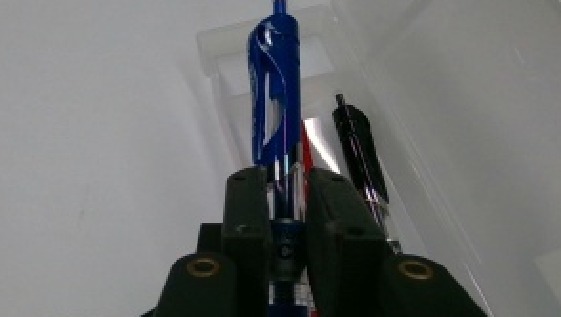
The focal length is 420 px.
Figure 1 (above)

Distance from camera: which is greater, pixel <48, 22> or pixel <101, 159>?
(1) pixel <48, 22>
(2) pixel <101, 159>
1

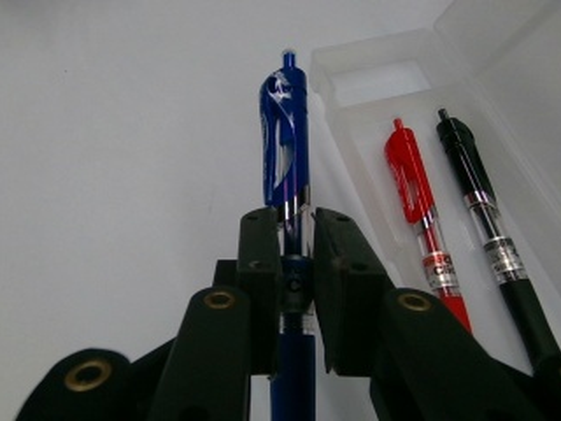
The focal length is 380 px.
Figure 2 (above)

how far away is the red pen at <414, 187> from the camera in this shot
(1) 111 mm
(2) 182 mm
2

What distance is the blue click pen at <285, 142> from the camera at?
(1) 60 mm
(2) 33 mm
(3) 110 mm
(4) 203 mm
3

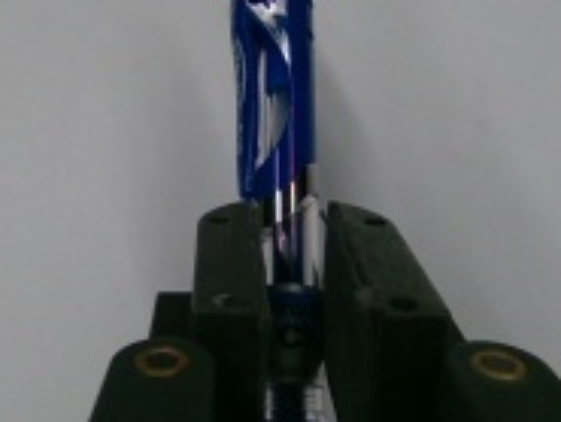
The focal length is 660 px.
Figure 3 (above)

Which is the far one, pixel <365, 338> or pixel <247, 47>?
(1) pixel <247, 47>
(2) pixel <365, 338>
1

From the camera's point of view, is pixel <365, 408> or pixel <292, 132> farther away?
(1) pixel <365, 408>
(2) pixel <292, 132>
2

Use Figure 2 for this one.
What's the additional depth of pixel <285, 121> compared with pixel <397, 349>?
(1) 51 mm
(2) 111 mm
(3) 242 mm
1

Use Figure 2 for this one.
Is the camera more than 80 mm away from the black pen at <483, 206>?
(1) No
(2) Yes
2

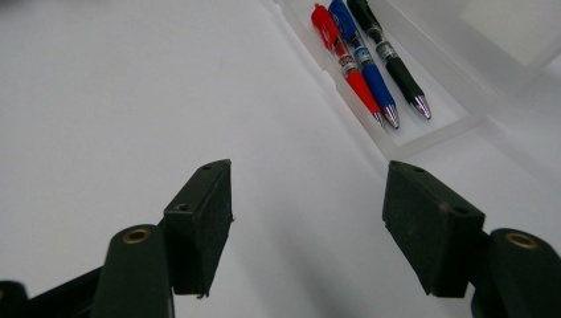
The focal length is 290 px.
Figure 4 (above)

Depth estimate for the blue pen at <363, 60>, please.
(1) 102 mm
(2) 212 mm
2

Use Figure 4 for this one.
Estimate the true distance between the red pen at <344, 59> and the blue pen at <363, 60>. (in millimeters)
14 mm

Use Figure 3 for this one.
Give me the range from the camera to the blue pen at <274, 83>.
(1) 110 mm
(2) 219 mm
1

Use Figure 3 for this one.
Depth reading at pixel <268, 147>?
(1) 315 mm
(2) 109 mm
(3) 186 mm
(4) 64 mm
2

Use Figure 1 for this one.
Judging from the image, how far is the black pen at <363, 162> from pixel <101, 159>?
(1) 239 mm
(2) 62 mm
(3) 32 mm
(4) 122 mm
4

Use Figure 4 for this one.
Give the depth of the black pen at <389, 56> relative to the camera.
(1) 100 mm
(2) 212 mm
2

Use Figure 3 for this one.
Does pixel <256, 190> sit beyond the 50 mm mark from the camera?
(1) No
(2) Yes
2

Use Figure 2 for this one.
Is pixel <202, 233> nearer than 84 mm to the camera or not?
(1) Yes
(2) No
2

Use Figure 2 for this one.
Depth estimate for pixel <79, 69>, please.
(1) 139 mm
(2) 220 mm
2

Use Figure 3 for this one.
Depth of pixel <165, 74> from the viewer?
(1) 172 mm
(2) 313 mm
1

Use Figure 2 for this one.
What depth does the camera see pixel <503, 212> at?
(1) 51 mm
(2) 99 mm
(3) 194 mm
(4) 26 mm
3

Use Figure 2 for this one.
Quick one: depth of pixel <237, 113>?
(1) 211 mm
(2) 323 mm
1

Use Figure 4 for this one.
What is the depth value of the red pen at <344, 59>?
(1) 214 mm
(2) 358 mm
1

